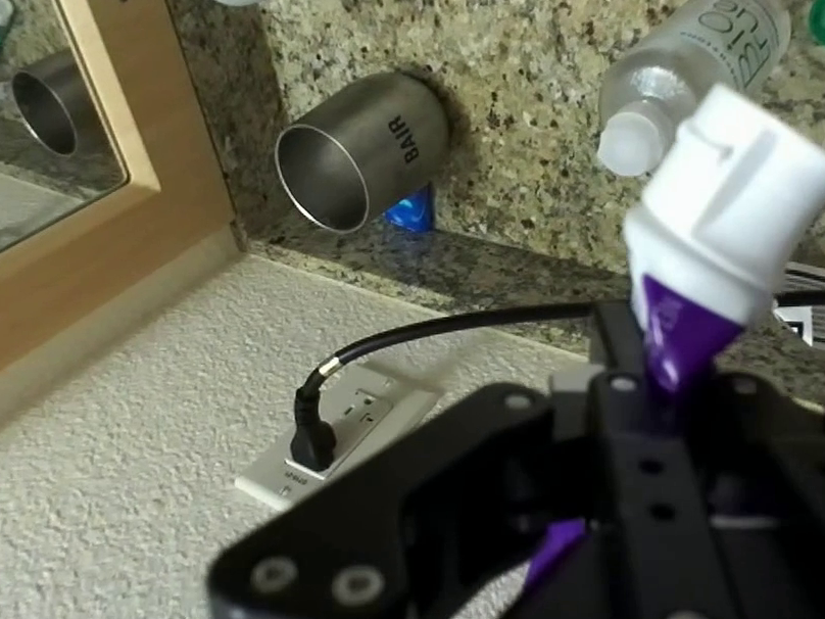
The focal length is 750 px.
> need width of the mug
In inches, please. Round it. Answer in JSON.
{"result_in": 3}
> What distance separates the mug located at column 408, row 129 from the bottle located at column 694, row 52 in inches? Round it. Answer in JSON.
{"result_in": 9}
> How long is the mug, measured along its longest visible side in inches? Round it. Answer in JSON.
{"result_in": 5}
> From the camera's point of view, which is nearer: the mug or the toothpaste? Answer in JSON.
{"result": "toothpaste"}
